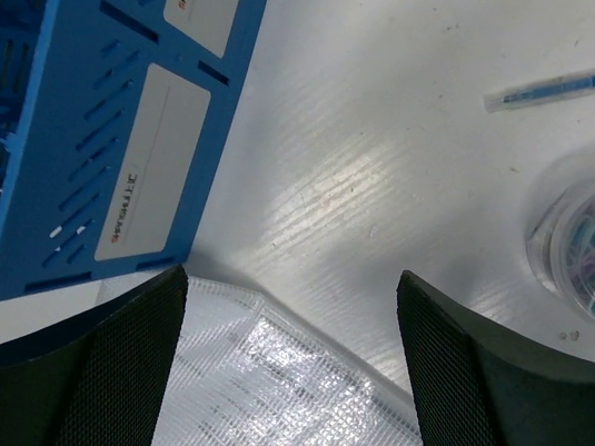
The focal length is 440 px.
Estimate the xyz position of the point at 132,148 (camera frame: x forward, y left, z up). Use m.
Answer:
(0.183, 0.069, 0.031)

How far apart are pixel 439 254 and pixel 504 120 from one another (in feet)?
0.237

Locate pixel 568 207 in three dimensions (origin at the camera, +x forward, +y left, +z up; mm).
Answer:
(159, -101, 6)

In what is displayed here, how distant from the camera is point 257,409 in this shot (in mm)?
247

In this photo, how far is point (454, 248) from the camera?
0.217m

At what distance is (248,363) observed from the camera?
0.813 feet

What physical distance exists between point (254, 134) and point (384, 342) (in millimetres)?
135

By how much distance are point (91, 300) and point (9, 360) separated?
0.760 ft

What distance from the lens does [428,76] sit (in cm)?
21.8

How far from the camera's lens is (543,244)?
178 millimetres

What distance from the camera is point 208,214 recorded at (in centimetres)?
25.8

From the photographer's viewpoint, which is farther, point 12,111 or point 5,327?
point 5,327

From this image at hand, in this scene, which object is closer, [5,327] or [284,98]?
[284,98]

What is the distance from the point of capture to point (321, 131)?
0.774 ft

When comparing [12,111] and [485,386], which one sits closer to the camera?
[485,386]

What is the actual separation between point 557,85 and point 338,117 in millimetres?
106

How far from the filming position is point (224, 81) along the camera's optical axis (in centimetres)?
22.9
